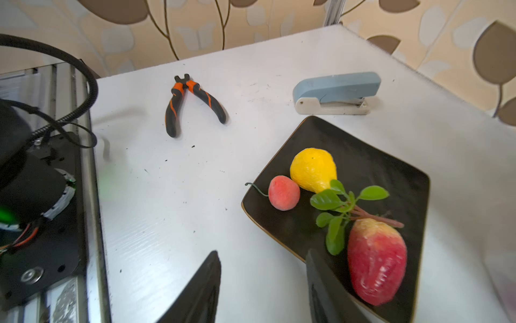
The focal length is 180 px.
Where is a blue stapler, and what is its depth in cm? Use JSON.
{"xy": [334, 94], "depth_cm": 32.0}
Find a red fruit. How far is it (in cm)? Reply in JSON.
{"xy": [377, 248], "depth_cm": 17.6}
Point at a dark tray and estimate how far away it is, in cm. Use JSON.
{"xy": [366, 166], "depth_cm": 27.4}
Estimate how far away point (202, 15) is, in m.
0.445
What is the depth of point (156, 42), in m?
0.433
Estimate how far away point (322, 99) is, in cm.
32.5
